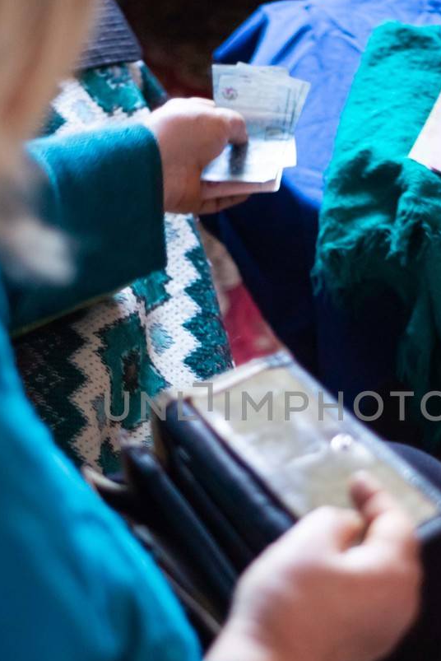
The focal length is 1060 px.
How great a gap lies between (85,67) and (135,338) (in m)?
0.43

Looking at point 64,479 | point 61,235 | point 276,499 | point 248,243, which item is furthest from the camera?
point 248,243

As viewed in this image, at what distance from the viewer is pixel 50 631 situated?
49 cm

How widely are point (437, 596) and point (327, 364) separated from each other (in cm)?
47

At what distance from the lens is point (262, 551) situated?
29.2 inches

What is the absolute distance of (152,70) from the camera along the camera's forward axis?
7.21 feet

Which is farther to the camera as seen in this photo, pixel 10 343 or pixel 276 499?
pixel 10 343

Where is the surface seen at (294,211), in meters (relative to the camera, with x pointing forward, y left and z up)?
(1.21, -0.08, 0.13)

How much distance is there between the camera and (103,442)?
1.03 metres

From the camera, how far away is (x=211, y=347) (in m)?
1.15

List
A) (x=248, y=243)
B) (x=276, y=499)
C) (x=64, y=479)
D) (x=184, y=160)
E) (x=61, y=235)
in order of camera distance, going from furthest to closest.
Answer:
(x=248, y=243), (x=184, y=160), (x=61, y=235), (x=276, y=499), (x=64, y=479)

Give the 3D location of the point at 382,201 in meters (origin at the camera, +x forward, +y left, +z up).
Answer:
(1.15, -0.18, 0.14)

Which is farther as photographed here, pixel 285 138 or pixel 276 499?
pixel 285 138

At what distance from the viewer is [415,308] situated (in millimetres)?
1115

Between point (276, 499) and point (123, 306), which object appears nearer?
point (276, 499)

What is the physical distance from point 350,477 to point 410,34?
0.75 m

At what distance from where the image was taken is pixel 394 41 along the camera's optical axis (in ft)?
4.28

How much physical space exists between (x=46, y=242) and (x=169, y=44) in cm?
179

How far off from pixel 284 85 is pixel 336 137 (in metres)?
0.11

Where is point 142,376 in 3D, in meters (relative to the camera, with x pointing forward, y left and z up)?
(1.10, 0.08, -0.05)

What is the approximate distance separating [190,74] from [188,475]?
1520 mm

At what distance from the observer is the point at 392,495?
28.5 inches

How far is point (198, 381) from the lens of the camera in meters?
1.06
